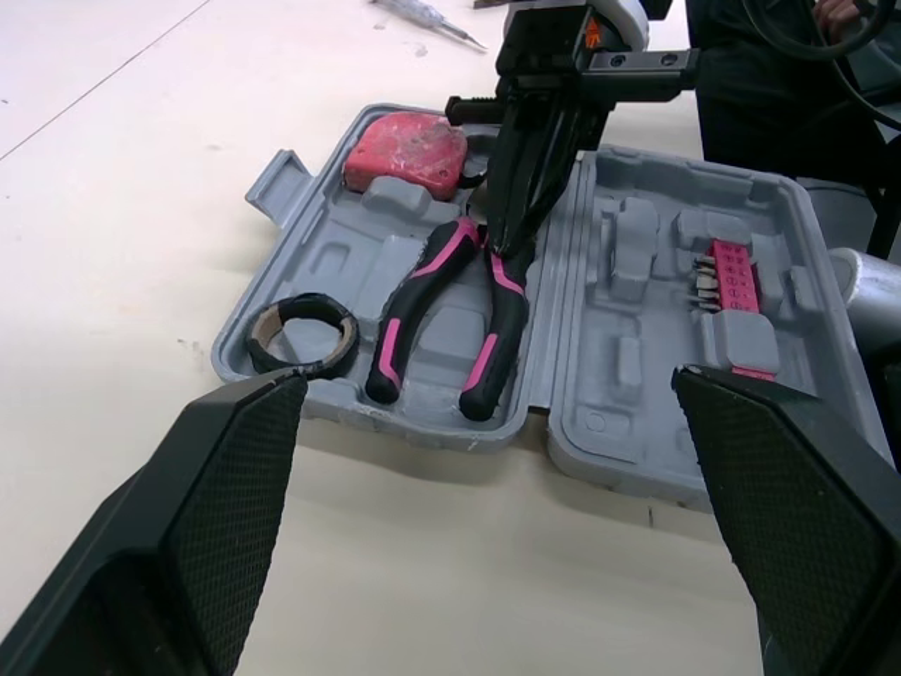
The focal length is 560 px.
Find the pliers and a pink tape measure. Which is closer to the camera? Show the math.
Pliers: pixel (418, 299), depth ≈ 22.3 cm
Pink tape measure: pixel (407, 147), depth ≈ 28.8 cm
Comparison: 22.3 < 28.8
Answer: pliers
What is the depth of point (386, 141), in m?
0.290
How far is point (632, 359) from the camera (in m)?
0.217
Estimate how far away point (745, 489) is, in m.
0.080
